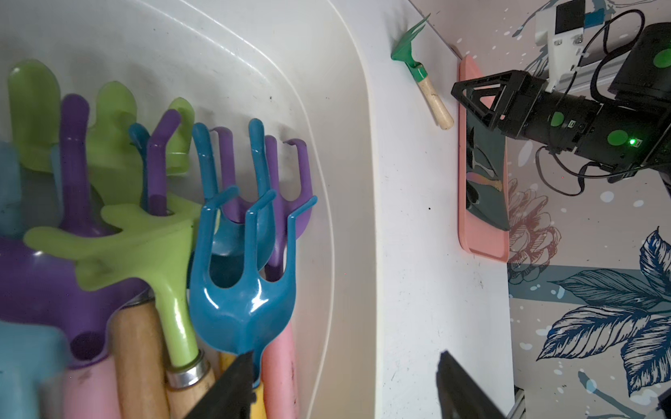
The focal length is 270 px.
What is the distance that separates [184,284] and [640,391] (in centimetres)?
87.8

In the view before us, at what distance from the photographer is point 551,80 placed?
30.5cm

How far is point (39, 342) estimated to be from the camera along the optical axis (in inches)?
4.73

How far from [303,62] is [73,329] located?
0.202 meters

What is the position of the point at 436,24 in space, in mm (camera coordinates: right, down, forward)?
(196, -334, 518)

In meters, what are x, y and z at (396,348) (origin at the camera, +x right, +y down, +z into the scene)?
(0.075, 0.158, 0.327)

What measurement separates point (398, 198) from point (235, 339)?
253 mm

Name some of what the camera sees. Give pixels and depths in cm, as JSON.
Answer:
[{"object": "white tub", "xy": [318, 98], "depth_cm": 22.1}]

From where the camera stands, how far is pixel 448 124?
0.428 meters

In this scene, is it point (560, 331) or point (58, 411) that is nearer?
point (58, 411)

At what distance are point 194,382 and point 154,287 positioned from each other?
0.054m

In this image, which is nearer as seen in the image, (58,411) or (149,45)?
(58,411)

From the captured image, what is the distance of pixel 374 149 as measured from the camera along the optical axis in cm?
19.5

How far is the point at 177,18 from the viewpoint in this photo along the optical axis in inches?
7.18

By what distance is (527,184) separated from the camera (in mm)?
714

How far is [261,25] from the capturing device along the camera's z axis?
19.5cm

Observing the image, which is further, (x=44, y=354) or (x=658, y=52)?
(x=658, y=52)

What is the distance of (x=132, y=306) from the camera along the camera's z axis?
0.467 feet
